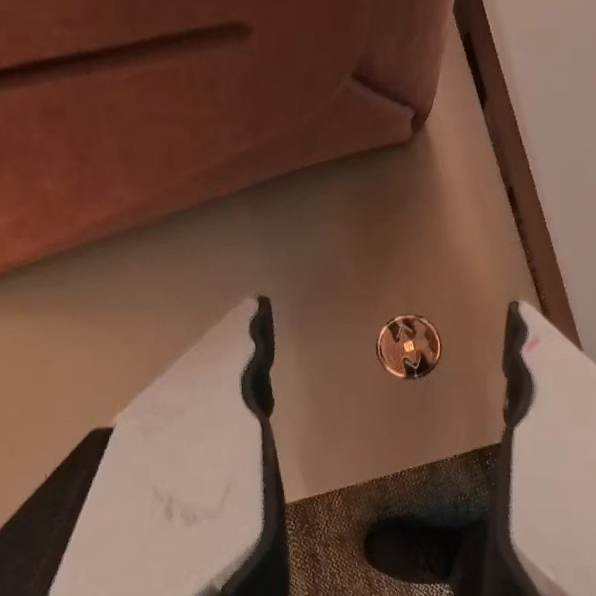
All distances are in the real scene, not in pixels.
As the crow flies, point (391, 542) to point (404, 390) is 30 in.
Of point (571, 231) and point (390, 190), the lower depth value goes to point (571, 231).
Point (19, 20) is at a depth of 5 in.
